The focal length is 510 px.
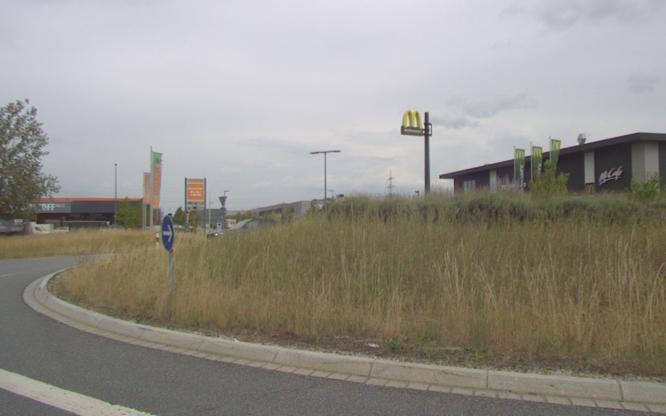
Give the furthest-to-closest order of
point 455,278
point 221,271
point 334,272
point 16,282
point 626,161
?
point 626,161
point 16,282
point 221,271
point 334,272
point 455,278

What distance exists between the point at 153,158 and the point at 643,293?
54.6 m

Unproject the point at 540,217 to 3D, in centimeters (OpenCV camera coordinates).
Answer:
(405, 18, 969)

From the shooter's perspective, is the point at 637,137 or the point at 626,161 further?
the point at 626,161

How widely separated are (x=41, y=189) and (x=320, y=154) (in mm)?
22661

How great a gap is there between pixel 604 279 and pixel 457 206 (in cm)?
533

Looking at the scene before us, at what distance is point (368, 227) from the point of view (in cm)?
1210

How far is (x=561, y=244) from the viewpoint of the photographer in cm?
865

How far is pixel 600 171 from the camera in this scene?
165 ft

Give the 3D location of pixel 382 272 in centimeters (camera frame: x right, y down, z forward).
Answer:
(81, 101, 815)

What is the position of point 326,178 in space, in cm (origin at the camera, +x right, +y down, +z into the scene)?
(-45, -224, 3922)

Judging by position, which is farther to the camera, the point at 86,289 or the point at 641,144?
the point at 641,144

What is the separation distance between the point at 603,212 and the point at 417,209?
4.32m

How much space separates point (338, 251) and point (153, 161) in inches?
1949

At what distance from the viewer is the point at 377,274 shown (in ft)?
26.3

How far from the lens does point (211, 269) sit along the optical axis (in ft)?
33.0

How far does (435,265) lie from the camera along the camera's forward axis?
8.55 m

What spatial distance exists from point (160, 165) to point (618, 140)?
48302mm

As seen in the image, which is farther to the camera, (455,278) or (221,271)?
(221,271)

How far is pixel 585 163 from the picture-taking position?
52395 mm

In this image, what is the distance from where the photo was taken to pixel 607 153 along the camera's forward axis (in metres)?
49.4

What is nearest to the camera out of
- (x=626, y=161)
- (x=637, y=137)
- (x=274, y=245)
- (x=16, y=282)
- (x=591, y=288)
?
(x=591, y=288)

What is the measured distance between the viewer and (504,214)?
1138cm
